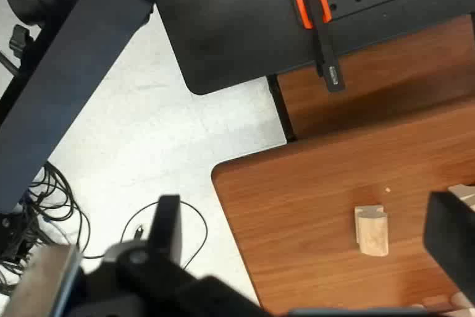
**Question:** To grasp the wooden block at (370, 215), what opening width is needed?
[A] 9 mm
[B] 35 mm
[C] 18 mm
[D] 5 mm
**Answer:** B

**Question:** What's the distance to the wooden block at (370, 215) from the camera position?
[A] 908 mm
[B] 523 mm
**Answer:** B

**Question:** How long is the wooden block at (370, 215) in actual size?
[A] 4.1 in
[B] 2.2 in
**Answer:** B

